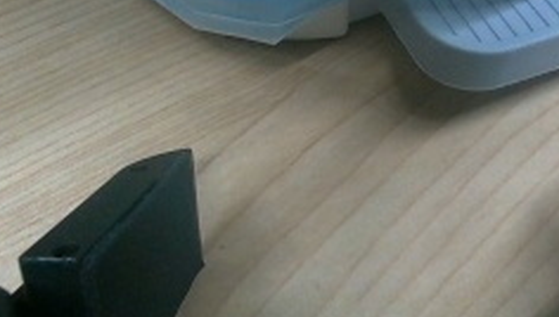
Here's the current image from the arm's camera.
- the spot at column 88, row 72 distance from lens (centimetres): 13.2
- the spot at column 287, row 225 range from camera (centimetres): 10.7
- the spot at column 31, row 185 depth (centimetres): 11.9
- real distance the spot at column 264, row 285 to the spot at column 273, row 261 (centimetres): 0.5
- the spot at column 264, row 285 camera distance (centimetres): 10.2
